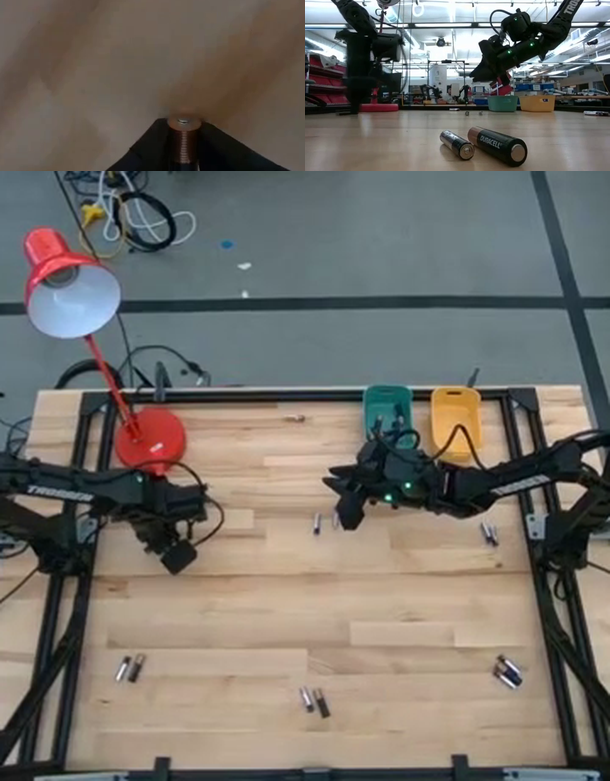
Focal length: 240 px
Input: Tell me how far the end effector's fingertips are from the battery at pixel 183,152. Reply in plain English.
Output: Looks like 0.6 in.
